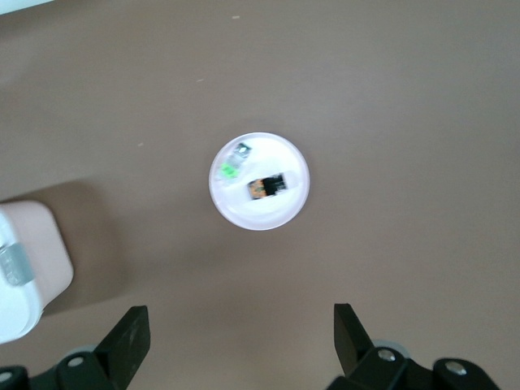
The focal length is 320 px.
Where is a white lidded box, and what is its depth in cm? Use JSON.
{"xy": [25, 268], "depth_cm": 49.5}
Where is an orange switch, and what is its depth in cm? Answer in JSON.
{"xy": [266, 185], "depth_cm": 60.3}
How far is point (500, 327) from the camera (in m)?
0.635
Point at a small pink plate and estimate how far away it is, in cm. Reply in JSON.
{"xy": [243, 218], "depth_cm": 61.4}
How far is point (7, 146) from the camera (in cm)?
61.7
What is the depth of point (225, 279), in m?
0.642
